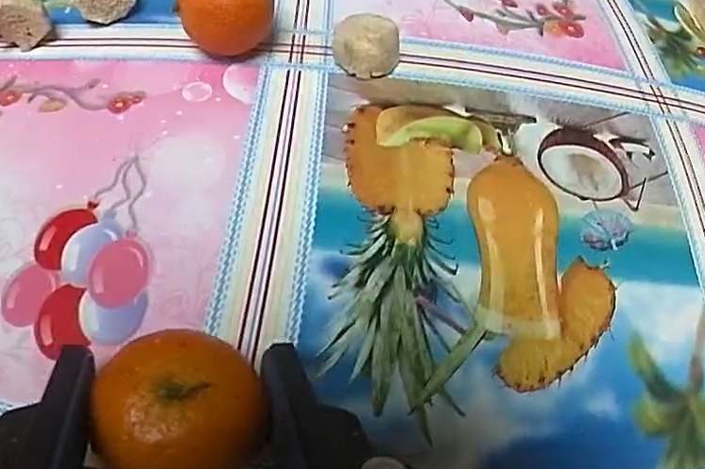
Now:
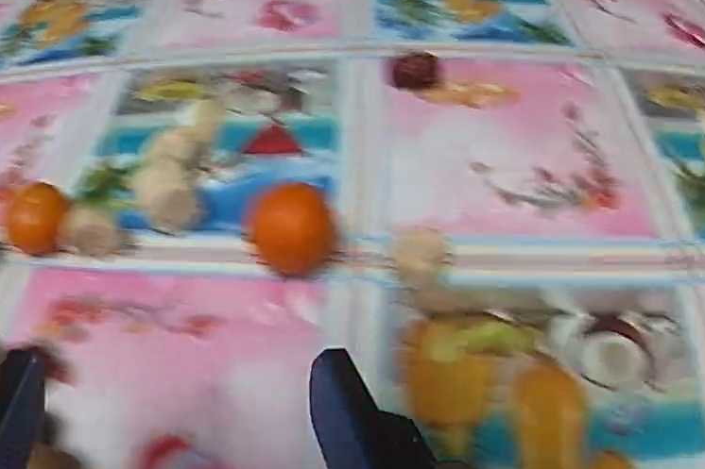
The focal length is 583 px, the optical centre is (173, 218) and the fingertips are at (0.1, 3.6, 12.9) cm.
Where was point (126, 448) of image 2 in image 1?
[26, 223]
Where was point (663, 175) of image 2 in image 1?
[633, 22]
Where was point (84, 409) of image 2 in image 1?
out of view
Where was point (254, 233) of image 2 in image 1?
[183, 6]
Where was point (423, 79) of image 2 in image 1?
out of view
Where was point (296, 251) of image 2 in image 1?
[226, 24]
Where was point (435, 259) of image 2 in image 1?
[379, 41]
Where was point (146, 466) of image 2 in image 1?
[47, 241]
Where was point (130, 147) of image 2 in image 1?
out of view
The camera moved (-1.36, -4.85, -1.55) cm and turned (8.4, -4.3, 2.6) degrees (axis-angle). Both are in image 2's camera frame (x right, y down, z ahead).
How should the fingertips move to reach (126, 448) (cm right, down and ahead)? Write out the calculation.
In image 1: (26, 223)
Lens distortion: too large to triangulate
Depth ≈ 18.1 cm
Right of the camera ≈ -1.6 cm
Down from the camera ≈ 7.6 cm
From the fingertips = (right, down, depth) − fingertips = (-1.6, 7.6, 18.1) − (0.1, 3.6, 12.9) = (-1.7, 4.0, 5.2) cm
Would closing now pinch that exact spot? no
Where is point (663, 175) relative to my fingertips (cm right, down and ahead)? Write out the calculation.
In image 1: (633, 22)
Lens distortion: too large to triangulate
Depth ≈ 19.6 cm
Right of the camera ≈ 22.5 cm
Down from the camera ≈ -2.0 cm
From the fingertips = (right, down, depth) − fingertips = (22.5, -2.0, 19.6) − (0.1, 3.6, 12.9) = (22.4, -5.6, 6.7) cm
Would closing now pinch that exact spot? no
